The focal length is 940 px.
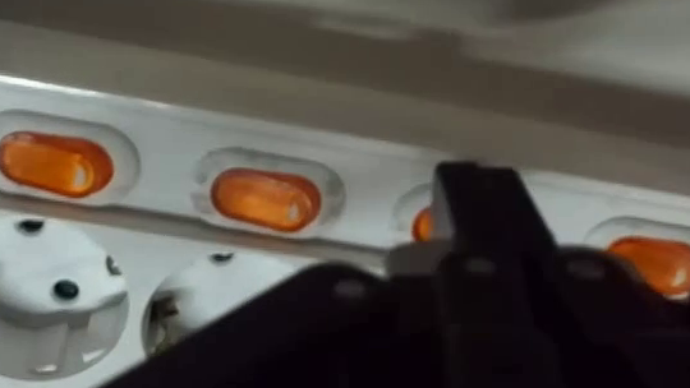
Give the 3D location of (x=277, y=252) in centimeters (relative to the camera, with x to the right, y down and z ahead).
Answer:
(-1.4, 1.2, 19.5)

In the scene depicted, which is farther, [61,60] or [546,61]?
[546,61]

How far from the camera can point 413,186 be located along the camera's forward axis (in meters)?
0.19

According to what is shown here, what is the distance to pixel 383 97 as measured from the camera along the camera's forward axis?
8.28 inches

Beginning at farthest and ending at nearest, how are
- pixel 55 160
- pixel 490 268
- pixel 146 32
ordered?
pixel 146 32, pixel 55 160, pixel 490 268

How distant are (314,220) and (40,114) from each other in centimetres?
5.9

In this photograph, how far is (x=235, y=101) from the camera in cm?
18.9

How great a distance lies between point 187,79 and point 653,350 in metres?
0.12

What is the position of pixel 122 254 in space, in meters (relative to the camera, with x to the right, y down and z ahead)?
(-0.045, 0.012, 0.190)

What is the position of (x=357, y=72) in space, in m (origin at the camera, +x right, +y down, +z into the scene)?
(0.003, -0.028, 0.214)

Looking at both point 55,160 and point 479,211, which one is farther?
point 55,160

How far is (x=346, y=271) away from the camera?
12.3cm

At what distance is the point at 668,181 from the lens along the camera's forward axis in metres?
0.20

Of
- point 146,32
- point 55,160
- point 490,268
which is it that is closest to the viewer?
point 490,268

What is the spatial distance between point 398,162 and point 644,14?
7.3cm

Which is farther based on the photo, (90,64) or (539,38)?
(539,38)

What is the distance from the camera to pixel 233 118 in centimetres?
18.2

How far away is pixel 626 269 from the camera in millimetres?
133

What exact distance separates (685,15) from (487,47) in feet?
0.15

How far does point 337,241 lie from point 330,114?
1.06 inches

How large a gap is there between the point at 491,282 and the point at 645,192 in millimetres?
85

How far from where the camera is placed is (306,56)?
0.21 meters

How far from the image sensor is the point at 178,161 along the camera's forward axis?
0.609ft
